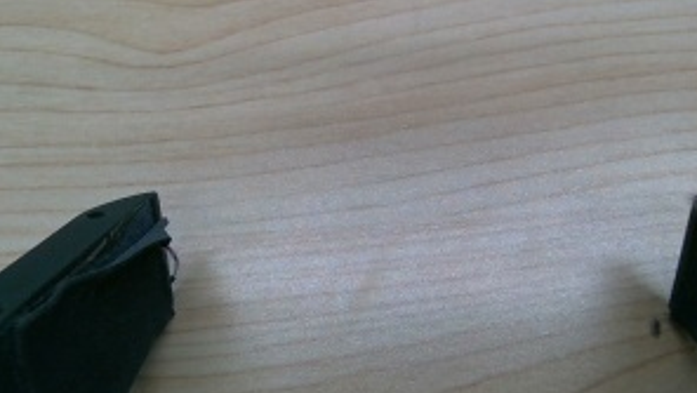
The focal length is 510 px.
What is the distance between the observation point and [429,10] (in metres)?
0.133

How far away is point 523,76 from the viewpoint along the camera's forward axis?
0.404 feet

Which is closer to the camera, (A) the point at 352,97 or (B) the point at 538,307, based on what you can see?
(B) the point at 538,307

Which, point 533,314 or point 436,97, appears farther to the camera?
point 436,97

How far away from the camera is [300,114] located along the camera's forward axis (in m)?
0.122

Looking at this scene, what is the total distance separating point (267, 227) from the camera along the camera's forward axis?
0.362ft

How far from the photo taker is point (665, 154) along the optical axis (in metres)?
0.112

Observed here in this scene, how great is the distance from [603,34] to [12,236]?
147 mm

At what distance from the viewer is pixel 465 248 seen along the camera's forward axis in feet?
0.348

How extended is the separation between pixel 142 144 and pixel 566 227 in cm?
9.7

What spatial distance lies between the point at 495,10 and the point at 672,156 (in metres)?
0.056

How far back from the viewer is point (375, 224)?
0.359 ft

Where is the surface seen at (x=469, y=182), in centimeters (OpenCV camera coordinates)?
(2.7, -0.3, 11.2)

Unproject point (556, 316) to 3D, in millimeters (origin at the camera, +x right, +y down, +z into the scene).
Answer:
(41, 24, 99)

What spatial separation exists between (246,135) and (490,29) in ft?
0.220

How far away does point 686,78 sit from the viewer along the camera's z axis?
120 millimetres

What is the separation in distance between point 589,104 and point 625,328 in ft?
0.171

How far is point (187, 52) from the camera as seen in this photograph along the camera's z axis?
0.431ft

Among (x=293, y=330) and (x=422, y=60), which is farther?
(x=422, y=60)

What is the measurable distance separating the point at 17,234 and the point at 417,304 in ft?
0.288

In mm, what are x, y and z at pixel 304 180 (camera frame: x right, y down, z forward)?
(-10, -4, 115)
